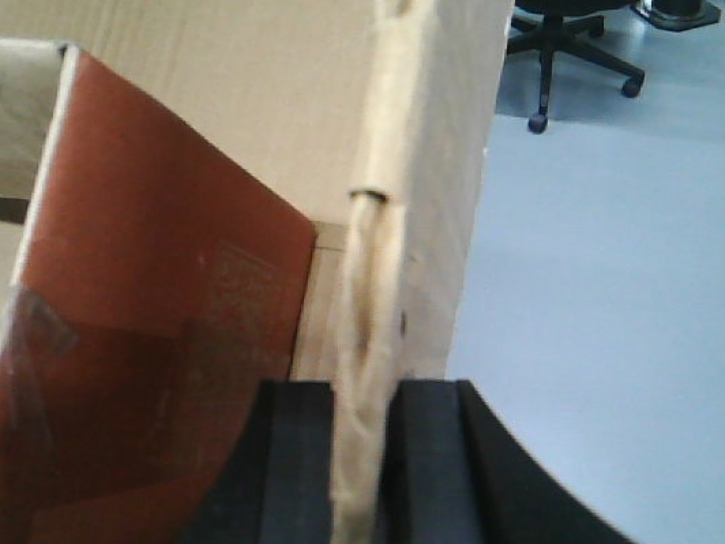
- 40 cm — is point (135,218) closer than that to the camera? (Y/N)
- Y
- Estimate, in the real 3D scene, the distance from point (661,303) to point (135,218).
- 122.3 cm
- Which is closest to the camera between point (23,345) and point (344,71)?
- point (23,345)
- distance camera point (75,258)
- 16.9 cm
- What is the distance between the camera and point (387,74)?
- 10.5 cm
- If you stretched a string from point (344,71) straight to point (75,258), how long would it be?
- 17.2 cm
- So how far away from us is point (712,413) in this picture?
- 116.0 cm
